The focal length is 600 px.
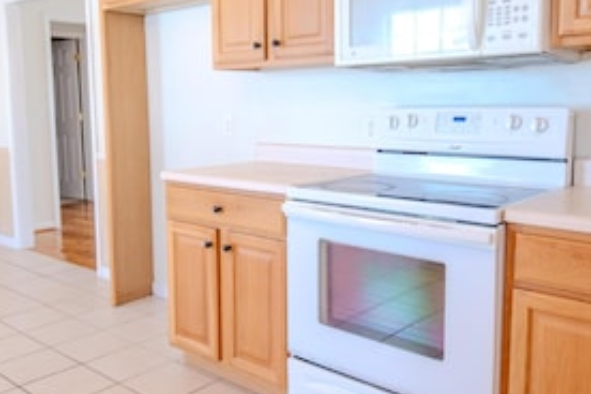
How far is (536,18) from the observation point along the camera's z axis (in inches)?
71.5

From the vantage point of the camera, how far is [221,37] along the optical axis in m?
2.76

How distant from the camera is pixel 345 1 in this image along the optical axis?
224cm

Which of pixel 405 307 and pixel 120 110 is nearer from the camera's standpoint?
pixel 405 307

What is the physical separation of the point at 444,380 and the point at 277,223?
2.73 ft

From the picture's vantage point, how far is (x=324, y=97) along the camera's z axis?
2.83 metres

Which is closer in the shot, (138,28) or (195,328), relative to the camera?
(195,328)

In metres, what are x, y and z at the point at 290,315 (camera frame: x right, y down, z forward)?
(-0.03, 0.44, 2.31)

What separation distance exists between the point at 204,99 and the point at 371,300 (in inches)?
70.4

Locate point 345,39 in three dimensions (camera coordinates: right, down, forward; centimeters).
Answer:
(19, -60, 227)

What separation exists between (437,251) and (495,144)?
582mm

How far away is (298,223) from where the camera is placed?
221 centimetres

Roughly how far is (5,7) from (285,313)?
3923mm

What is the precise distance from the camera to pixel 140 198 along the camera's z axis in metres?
3.71

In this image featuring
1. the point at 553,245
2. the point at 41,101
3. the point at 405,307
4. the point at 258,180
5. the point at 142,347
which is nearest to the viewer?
the point at 553,245

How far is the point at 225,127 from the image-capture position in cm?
334

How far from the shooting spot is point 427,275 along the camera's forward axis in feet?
6.29

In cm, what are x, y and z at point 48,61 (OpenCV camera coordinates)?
(-238, -131, 561)

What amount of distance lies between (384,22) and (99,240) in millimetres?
2992

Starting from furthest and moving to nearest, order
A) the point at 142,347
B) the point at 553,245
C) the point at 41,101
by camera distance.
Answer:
the point at 41,101 > the point at 142,347 > the point at 553,245

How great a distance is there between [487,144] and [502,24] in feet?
1.61

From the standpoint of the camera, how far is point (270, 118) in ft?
10.1

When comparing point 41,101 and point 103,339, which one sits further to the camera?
point 41,101
